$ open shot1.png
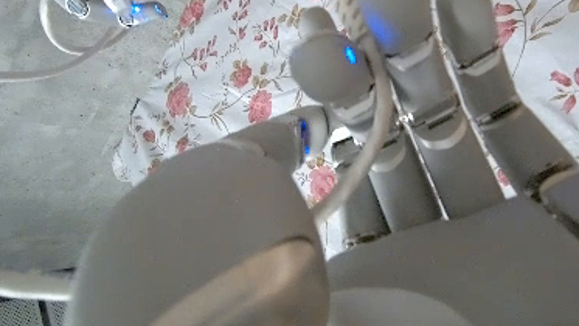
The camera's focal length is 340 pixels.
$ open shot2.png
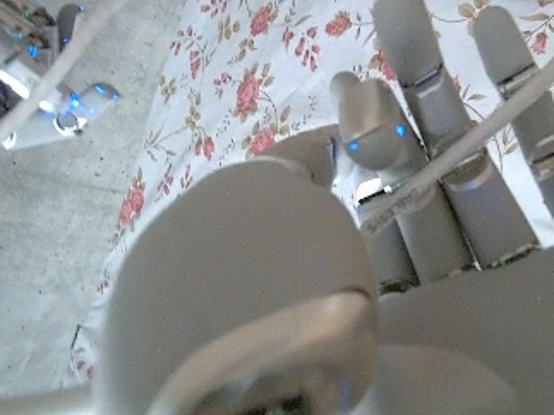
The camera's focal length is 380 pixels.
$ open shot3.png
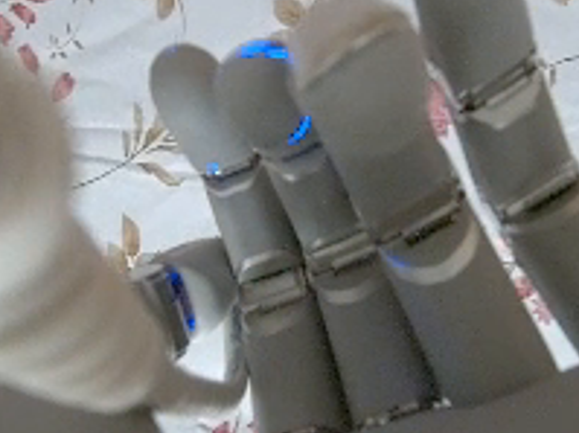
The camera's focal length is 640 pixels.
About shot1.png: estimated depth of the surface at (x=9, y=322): 122.1 centimeters
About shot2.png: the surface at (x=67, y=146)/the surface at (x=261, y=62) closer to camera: the surface at (x=261, y=62)
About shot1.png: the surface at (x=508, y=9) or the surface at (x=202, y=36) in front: the surface at (x=508, y=9)
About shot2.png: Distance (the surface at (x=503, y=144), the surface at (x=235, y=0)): 56.8 centimeters
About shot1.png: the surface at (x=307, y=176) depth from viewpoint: 54.0 centimeters
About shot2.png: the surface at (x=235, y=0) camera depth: 72.2 centimeters
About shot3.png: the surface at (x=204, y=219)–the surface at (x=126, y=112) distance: 9.3 centimeters
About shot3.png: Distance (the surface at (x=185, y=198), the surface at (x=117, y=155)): 6.0 centimeters
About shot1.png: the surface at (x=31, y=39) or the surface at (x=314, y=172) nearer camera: the surface at (x=314, y=172)
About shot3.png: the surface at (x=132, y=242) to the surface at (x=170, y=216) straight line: 3.4 centimeters
